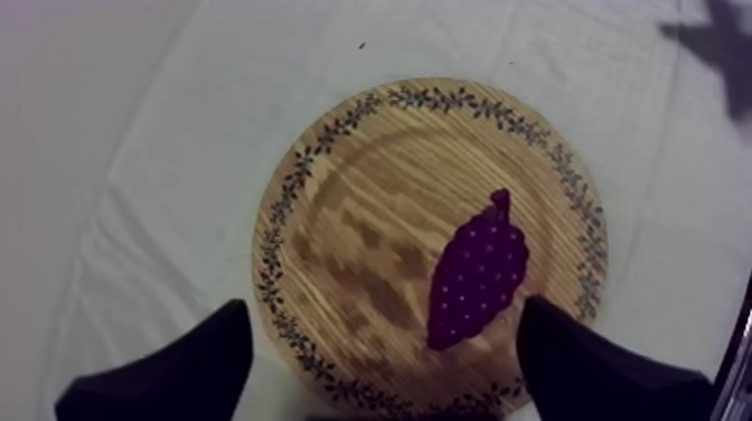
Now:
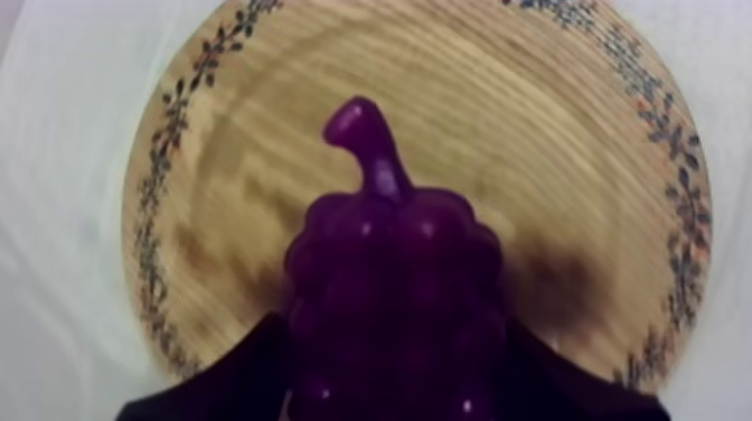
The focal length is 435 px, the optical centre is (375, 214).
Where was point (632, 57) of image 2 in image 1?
[566, 162]
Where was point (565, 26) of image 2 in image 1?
[530, 143]
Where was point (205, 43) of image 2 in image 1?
[326, 126]
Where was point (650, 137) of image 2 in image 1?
[571, 207]
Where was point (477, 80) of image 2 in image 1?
[479, 170]
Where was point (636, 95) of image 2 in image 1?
[565, 184]
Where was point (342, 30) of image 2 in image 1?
[409, 133]
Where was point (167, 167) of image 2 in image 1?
[294, 196]
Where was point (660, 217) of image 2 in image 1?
[574, 252]
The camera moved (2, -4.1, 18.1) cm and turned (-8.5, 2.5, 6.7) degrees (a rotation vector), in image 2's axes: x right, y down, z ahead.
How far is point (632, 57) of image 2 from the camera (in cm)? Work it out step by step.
Same point in image 1: (566, 162)
Lens distortion: too large to triangulate
Depth by eye ~ 17.9 cm
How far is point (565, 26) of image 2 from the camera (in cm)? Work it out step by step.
Same point in image 1: (530, 143)
Lens distortion: too large to triangulate
Depth by eye ~ 18.7 cm
